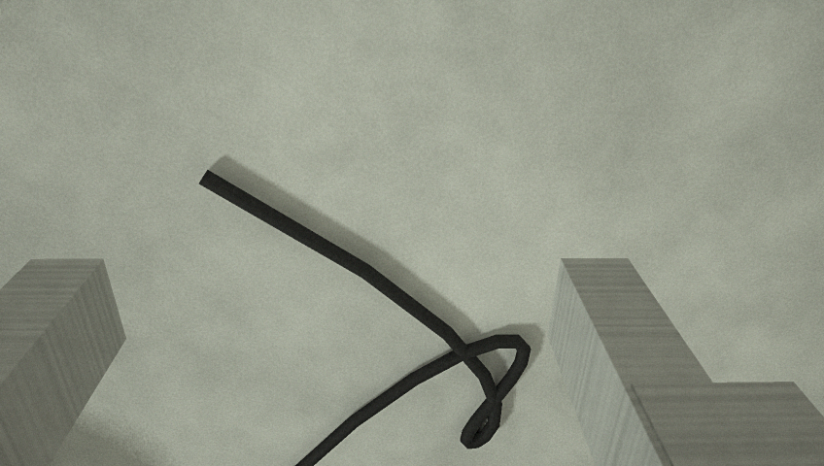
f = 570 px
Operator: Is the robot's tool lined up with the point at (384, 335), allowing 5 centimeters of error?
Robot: Nope.
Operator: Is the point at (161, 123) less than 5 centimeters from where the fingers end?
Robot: Nope.
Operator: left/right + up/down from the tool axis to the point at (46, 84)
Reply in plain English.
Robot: Adjust 8.1 centimeters to the left and 2.5 centimeters up.
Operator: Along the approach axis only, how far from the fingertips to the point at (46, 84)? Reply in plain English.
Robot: It's 6.5 centimeters.
